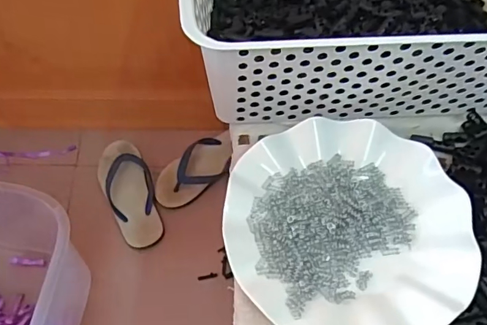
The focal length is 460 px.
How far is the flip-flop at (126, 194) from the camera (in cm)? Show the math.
Edges: (109, 144), (154, 244)
True size ≈ 21.9 cm
Size in pixels = √((154 − 109)² + (244 − 144)²) = 110 px
Distance = focal length × true size ÷ size in pixels = 460 × 21.9 ÷ 110 = 91.6 cm
